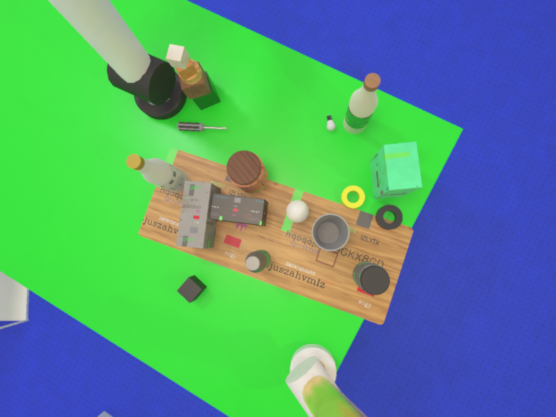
The scene depth at the box at (239, 209) is 0.78m.
The range offset of the point at (440, 399) beyond the point at (256, 188) is 0.53m.
As the crow flies, the point at (333, 356) to the cube at (192, 288) is 0.39m.
The z-distance from the camera to the point at (249, 181) is 0.74m.
Measured from the camera, the cube at (192, 288) is 0.81m away.
The range from the camera to the point at (247, 146) is 0.87m.
